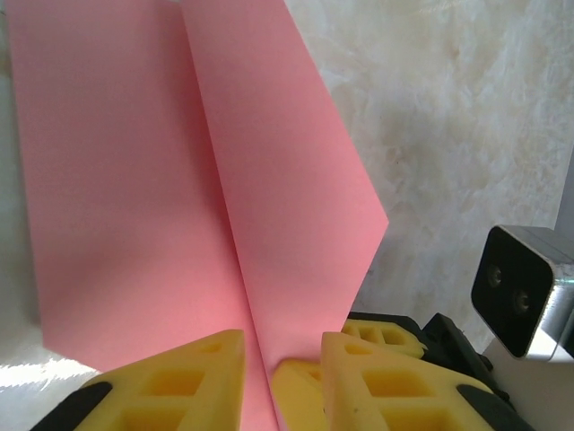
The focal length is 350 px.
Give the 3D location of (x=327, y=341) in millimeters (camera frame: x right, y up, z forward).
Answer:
(11, -29, 84)

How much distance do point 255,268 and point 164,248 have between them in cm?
3.2

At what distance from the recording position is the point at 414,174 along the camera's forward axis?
22.0 centimetres

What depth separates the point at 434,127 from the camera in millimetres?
226

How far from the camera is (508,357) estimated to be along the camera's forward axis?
147 millimetres

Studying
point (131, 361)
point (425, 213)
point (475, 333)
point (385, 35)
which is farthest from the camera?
point (475, 333)

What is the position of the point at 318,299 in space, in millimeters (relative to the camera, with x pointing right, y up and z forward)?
(14, -30, 129)

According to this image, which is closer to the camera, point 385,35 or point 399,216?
point 385,35

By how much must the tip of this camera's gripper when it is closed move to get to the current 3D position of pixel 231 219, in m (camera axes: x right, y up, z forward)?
(-0.018, 0.034, 0.030)

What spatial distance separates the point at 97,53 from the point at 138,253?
0.199 feet

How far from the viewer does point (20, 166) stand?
92mm

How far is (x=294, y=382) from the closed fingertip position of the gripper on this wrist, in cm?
3.4

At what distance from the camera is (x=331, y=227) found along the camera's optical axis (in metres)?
0.121

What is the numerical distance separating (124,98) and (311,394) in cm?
10.9

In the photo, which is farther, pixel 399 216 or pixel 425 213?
pixel 425 213

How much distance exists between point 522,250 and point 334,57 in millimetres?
110

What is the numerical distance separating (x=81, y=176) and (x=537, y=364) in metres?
0.173

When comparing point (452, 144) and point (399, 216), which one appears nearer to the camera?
point (399, 216)

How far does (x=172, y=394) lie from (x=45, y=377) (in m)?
0.058

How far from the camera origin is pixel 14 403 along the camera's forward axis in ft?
0.329

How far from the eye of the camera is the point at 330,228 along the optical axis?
12.1cm

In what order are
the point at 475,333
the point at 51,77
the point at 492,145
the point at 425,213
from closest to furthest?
the point at 51,77
the point at 425,213
the point at 492,145
the point at 475,333

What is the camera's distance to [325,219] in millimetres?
120

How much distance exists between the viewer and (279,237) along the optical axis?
0.401 ft

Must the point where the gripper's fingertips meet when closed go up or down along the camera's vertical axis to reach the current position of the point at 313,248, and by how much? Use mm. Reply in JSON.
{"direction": "up", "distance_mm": 24}

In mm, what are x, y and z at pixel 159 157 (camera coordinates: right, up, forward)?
(-40, 20, 114)

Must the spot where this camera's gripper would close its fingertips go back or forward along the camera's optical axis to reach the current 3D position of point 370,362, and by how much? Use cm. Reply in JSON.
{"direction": "back", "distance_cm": 2.1}
